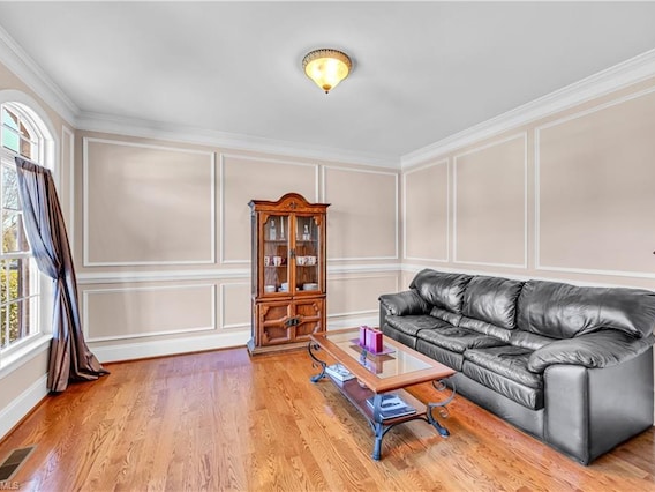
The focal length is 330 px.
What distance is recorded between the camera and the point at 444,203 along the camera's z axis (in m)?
4.30

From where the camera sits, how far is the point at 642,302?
213 cm

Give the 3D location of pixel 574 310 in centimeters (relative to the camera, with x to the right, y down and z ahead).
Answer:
(190, 49, 243)

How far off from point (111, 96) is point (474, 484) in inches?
162

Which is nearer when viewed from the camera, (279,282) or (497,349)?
(497,349)

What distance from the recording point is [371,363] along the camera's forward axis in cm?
240

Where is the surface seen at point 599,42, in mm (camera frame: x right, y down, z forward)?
(1843, -1379, 2140)

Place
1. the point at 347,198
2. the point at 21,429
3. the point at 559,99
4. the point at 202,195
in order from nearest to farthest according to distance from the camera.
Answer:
the point at 21,429 → the point at 559,99 → the point at 202,195 → the point at 347,198

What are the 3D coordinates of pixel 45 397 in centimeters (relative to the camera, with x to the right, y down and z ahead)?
(-235, 127, 281)

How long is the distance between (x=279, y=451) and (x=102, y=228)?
3.03 meters

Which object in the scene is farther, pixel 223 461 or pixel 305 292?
pixel 305 292

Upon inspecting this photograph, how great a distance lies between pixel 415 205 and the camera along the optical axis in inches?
191

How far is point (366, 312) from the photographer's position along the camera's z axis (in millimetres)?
4919

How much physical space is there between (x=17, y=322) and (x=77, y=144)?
1.86 metres

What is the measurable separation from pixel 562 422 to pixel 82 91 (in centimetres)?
450

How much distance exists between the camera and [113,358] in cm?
362

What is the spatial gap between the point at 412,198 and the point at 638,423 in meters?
3.50

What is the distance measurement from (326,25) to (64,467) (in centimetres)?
308

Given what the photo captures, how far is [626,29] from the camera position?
201cm

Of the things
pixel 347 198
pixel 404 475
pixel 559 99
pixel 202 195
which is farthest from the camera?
pixel 347 198

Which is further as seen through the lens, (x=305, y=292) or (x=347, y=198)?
(x=347, y=198)

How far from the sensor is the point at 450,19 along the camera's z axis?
76.7 inches

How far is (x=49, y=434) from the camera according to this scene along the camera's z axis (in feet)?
7.54
